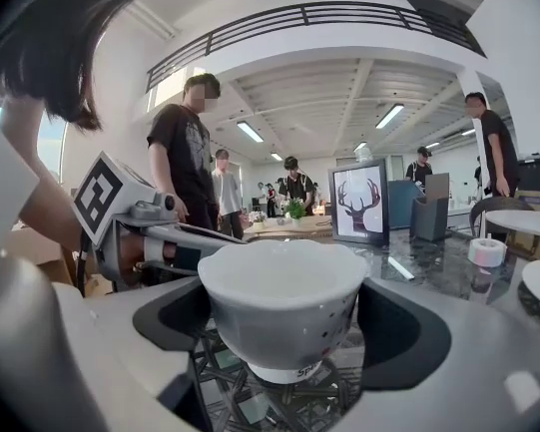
The range from the camera to the spot at column 270, row 118 is 3.06 m.
Along the camera's viewing axis, the spot at column 275, row 231 is 1.49 m out.
The spot at column 370, row 190 is at a depth of 0.30 m.
The 3D distance between the spot at column 275, row 231 and the spot at column 413, row 206 comes to 1.25 m.
The estimated distance from the spot at column 370, row 190 to the spot at column 314, row 132 is 4.34 m.
In this photo, of the spot at column 276, row 68 and the spot at column 413, row 206, the one closer to the camera is the spot at column 413, row 206.
The spot at column 314, row 132 lies at roughly 3.81 m from the camera.
